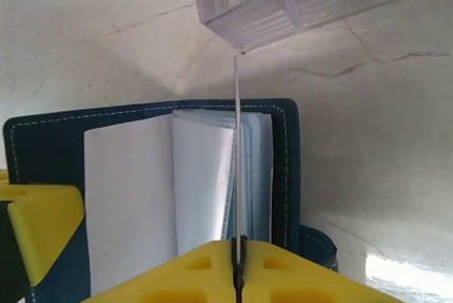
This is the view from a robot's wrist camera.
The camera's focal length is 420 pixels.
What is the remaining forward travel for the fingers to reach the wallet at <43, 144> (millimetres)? 80
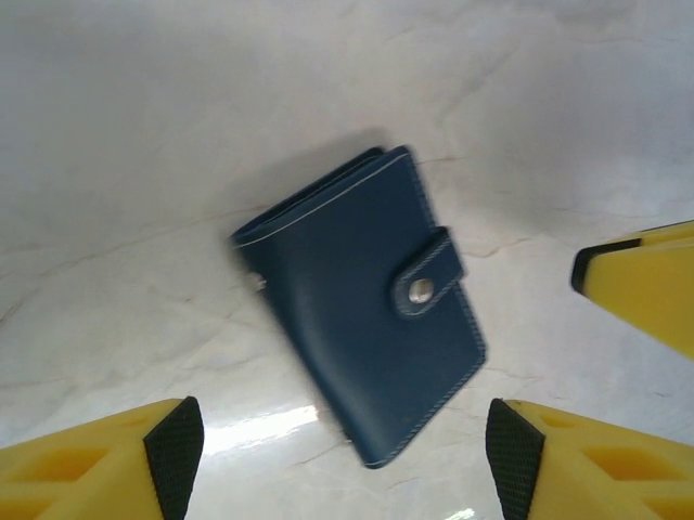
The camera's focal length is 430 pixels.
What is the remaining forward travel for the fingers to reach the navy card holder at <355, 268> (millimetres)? 68
